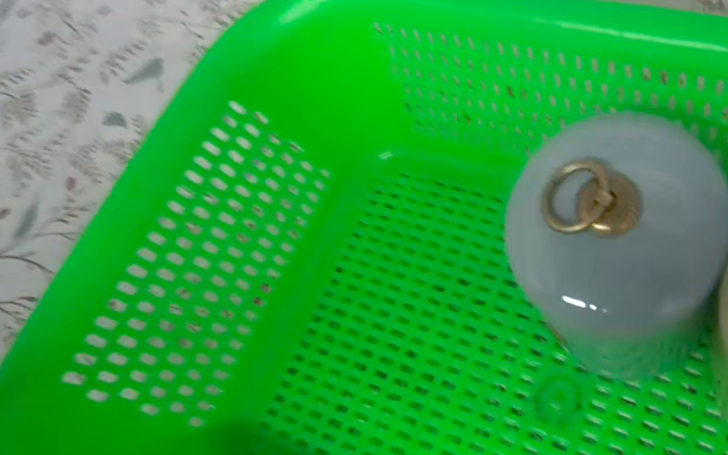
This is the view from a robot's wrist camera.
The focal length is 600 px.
distance from camera to pixel x=269, y=400? [mm] A rough figure will do. Return JSON. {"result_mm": 330}
Farther one, pixel x=274, y=110 or pixel x=650, y=307? Return JSON. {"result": "pixel x=274, y=110"}
what is distance of pixel x=661, y=91 to the camera
[mm] A rough figure will do. Return JSON. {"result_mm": 220}
Could you tell me how far apart pixel x=652, y=169 and pixel x=274, y=110 really are? [mm] A rough figure will do. Return JSON. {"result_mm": 196}
